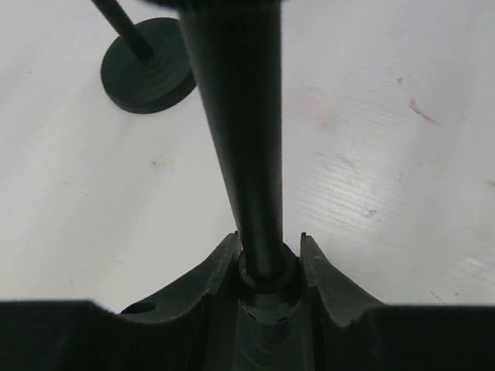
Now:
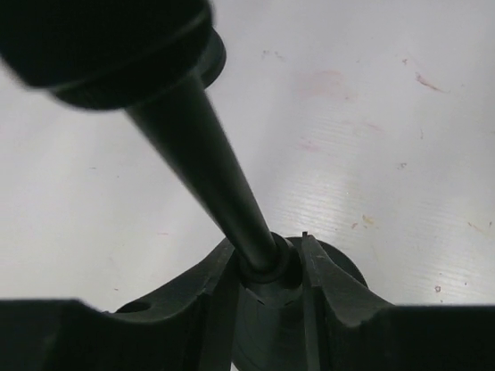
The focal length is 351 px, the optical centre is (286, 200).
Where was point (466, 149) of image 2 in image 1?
[450, 199]
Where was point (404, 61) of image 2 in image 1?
[400, 79]
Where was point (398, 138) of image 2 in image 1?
[373, 178]
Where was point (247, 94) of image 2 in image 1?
hidden
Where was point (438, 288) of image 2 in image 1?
hidden
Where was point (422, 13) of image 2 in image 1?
[434, 17]
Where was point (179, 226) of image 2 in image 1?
[136, 255]
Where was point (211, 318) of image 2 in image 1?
on the gripper
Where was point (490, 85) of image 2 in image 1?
out of view
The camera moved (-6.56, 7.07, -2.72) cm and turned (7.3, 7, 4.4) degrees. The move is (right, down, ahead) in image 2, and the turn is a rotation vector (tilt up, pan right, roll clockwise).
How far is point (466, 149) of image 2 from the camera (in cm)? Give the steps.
Same point in image 1: (450, 199)
Lens distortion: small
Without the rotation = (450, 199) rotated by (-7.3, -7, -4.4) degrees = (402, 232)
Parallax in y = 232 - 149 = 83 px
Pixels from centre = 232 - 200 = 32 px
Depth = (focal length · move down - pixels from centre · move ahead) / parallax = (351 · 7.07 - 32 · (-2.72)) / 83 = (2481.57 - (-87.04)) / 83 = 2568.61 / 83 = 30.9 cm
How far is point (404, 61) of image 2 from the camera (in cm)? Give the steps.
Same point in image 1: (400, 79)
Lens distortion: small
Without the rotation = (400, 79) rotated by (-7.3, -7, -4.4) degrees = (344, 124)
Parallax in y = 124 - 61 = 63 px
Pixels from centre = 124 - 200 = -76 px
Depth = (focal length · move down - pixels from centre · move ahead) / parallax = (351 · 7.07 - (-76) · (-2.72)) / 63 = (2481.57 - 206.72) / 63 = 2274.85 / 63 = 36.1 cm
